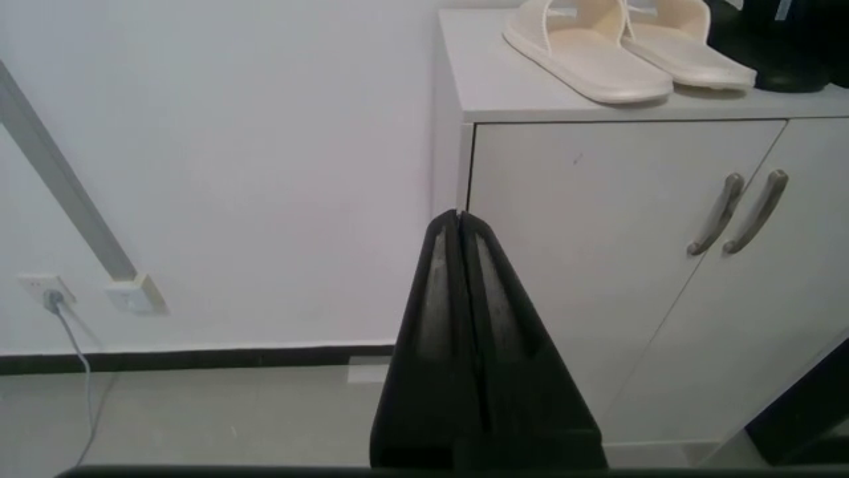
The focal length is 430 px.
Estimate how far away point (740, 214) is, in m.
0.44
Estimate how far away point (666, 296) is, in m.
0.52
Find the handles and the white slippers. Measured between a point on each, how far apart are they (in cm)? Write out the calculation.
Handles: at (717, 211), depth ≈ 42.6 cm
White slippers: at (624, 47), depth ≈ 41.8 cm
Offset across the image ≈ 18.8 cm
Depth offset = 42.6 − 41.8 = 0.8 cm
Straight-line distance = √(offset across the image² + depth offset²) = √(18.8² + 0.8²) = 18.8 cm
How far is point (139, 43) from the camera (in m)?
0.59
